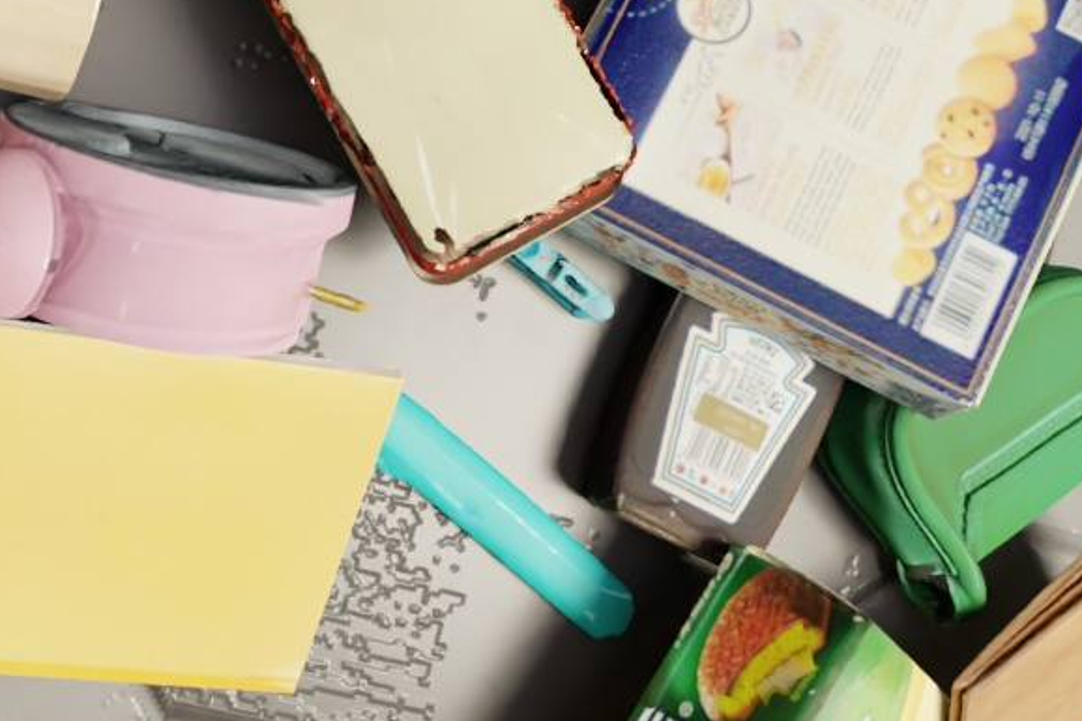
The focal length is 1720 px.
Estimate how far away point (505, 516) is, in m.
0.641
